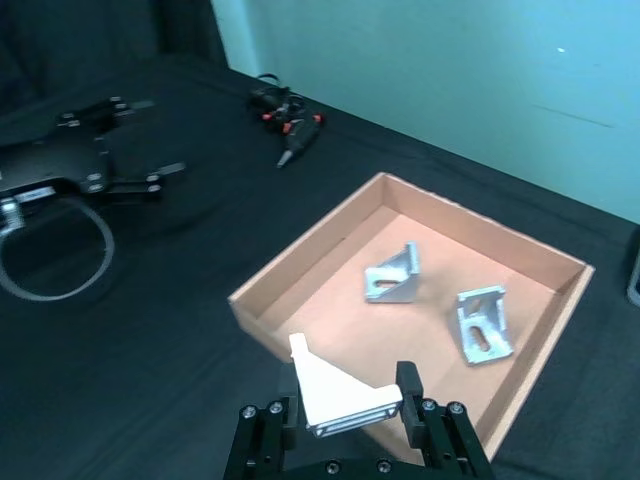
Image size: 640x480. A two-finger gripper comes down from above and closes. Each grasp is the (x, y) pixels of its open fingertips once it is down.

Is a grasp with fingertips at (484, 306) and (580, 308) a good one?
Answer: No

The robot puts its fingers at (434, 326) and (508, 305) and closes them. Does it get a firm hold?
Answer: Yes

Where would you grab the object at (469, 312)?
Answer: [[426, 340], [523, 306]]

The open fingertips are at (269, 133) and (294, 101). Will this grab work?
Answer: Yes

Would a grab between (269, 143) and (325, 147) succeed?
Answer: Yes

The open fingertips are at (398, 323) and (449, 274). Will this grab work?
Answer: No

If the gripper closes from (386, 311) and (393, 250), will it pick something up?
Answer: Yes

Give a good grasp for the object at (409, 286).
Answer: [[393, 250], [395, 312]]

